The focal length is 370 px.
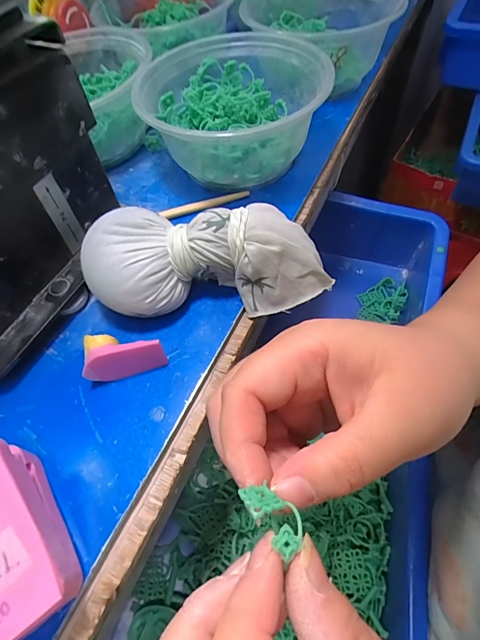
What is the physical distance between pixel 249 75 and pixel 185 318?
208 mm

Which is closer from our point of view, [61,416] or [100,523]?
[100,523]

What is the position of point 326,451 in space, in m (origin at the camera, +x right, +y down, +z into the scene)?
(0.028, 0.043, 0.122)

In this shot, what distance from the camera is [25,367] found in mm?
218

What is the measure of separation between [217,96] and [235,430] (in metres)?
0.234

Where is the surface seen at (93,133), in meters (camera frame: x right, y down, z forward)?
(-0.111, -0.141, 0.282)

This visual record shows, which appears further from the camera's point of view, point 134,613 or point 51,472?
point 134,613

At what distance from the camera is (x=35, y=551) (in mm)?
138

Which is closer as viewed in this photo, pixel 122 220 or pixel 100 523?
pixel 100 523

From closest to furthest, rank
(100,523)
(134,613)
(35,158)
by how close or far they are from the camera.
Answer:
1. (100,523)
2. (35,158)
3. (134,613)

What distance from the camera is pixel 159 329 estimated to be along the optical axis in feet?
0.735

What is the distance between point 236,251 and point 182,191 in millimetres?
110

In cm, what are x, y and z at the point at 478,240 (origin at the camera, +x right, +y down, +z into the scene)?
(37.0, -12.4, 57.8)

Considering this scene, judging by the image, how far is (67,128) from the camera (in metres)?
0.200

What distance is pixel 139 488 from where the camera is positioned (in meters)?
0.177

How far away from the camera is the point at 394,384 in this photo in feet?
0.430

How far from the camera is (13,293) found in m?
0.209

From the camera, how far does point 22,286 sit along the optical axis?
0.213 meters

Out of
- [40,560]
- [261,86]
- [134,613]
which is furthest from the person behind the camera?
[261,86]

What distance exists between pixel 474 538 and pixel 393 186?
52.1 centimetres

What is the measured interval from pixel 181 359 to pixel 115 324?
49mm

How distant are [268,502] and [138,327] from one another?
0.466 ft

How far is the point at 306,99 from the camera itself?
27.8 centimetres
